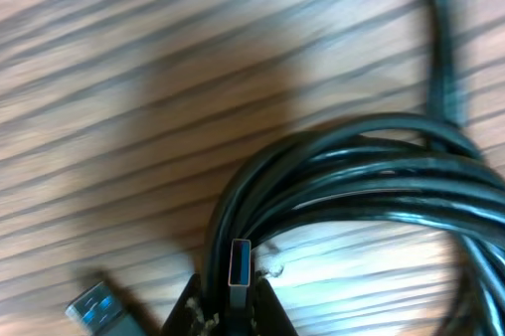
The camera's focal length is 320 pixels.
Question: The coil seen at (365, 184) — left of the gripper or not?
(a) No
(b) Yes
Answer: a

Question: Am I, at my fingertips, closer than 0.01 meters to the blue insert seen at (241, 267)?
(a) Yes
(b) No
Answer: b

